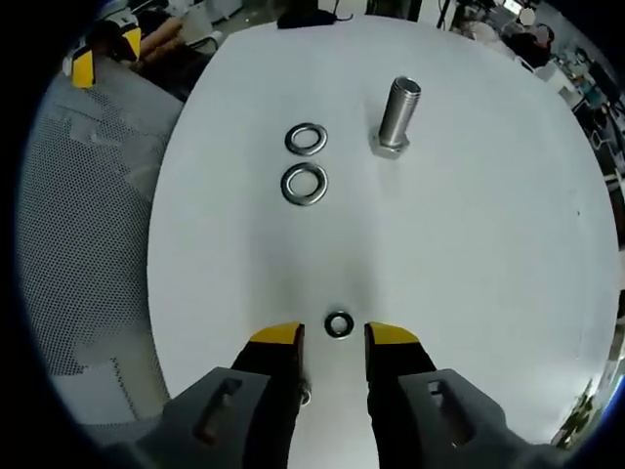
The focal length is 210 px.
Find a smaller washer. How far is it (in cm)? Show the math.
Position in the image: (339, 323)
Opposite edges: (324, 324), (354, 324)
Apparent size = 354 - 324 = 30 px
Physical size ≈ 2.0 cm
Distance from the camera = focal length · physical size / apparent size = 210 · 2.0 / 30 = 14.0 cm
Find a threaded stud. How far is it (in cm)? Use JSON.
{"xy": [397, 114], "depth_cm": 11.8}
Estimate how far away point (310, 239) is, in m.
0.146
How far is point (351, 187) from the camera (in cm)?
15.5
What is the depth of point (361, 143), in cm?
16.4
